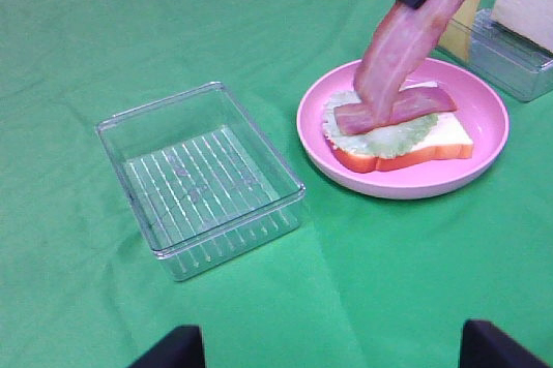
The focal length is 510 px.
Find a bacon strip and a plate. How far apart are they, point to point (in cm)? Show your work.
Bacon strip: pixel (408, 32), depth ≈ 42.4 cm
Plate: pixel (482, 113), depth ≈ 53.6 cm
Gap in the image plane ≈ 10.3 cm
Depth gap = 53.6 − 42.4 = 11.2 cm
Distance = √(gap in the image plane² + depth gap²) = √(10.3² + 11.2²) = 15.2 cm
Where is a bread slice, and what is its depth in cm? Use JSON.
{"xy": [544, 20], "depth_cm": 61.5}
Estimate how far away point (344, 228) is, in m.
0.461
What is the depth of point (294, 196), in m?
0.429
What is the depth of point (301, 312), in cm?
40.6
